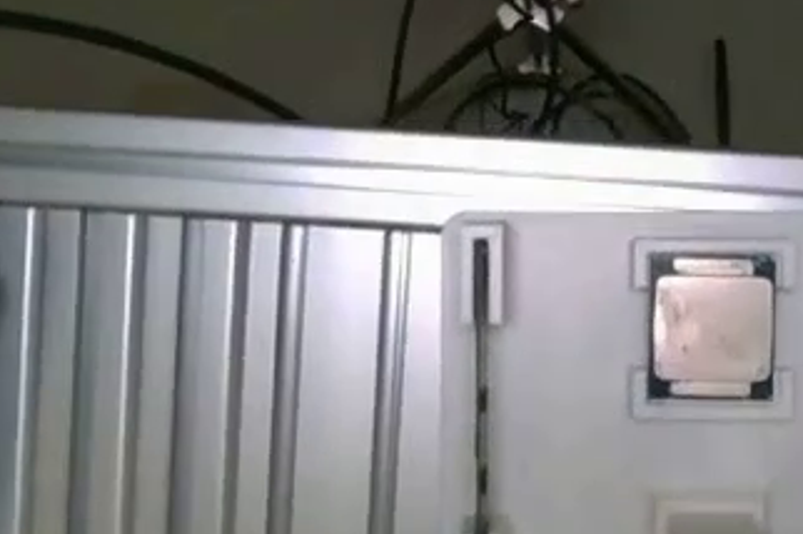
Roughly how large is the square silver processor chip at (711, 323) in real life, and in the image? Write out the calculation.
Actual size ≈ 5.0 cm
Endpoints: (711, 258), (711, 398)
Size in pixels = 398 − 258 = 140 px
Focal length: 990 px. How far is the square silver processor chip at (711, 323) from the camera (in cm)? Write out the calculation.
Distance = focal length × actual size ÷ size in pixels = 990 × 5.0 ÷ 140 = 35.4 cm
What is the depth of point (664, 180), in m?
0.373
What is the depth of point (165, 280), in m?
0.378
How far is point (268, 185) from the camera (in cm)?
37.6
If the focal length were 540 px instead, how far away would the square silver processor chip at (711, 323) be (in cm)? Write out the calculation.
Distance = focal length × actual size ÷ size in pixels = 540 × 5.0 ÷ 140 = 19.3 cm
